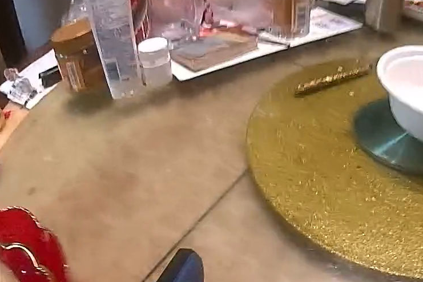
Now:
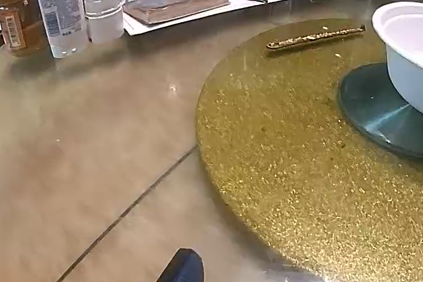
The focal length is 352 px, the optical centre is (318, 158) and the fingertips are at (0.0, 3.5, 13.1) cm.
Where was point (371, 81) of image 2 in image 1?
[378, 114]
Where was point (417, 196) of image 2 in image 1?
[413, 202]
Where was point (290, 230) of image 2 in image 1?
[324, 228]
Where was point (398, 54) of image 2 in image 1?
[395, 96]
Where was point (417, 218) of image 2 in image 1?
[413, 217]
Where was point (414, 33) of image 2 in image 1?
[410, 74]
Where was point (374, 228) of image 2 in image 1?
[382, 225]
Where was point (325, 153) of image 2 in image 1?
[345, 173]
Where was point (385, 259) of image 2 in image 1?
[390, 245]
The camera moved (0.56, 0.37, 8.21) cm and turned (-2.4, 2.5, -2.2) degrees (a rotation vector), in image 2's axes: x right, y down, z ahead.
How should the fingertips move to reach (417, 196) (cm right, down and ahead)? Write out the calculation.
Same point in image 1: (413, 202)
Lens distortion: small
Without the rotation = (413, 202) rotated by (2.4, -2.5, 2.2) degrees = (395, 190)
Parallax in x = 395 − 417 = -22 px
Pixels from centre = 395 − 318 = 77 px
Depth = (focal length × move right − pixels from centre × move ahead) ÷ parallax = (352 × 0.56 − 77 × 8.21) ÷ (-22) = (197.12 − 632.17) ÷ (-22) = -435.05 ÷ (-22) = 19.8 cm
Right of the camera = (x − centre x) × depth ÷ focal length = (417 − 318) × 19.8 ÷ 352 = 5.6 cm
Down from the camera = (y − centre y) × depth ÷ focal length = (196 − 158) × 19.8 ÷ 352 = 2.1 cm
From the fingertips = (right, down, depth) − fingertips = (5.6, 2.1, 19.8) − (0.0, 3.5, 13.1) = (5.6, -1.4, 6.7) cm
Would the fingertips close on that exact spot? no
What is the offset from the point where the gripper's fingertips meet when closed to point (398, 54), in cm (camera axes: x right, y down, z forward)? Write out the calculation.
Same point in image 1: (395, 96)
Lens distortion: too large to triangulate
Depth by eye ≈ 21.4 cm
Right of the camera ≈ 5.1 cm
Down from the camera ≈ -6.7 cm
From the fingertips = (right, down, depth) − fingertips = (5.1, -6.7, 21.4) − (0.0, 3.5, 13.1) = (5.1, -10.2, 8.3) cm
Would the fingertips close on that exact spot? no
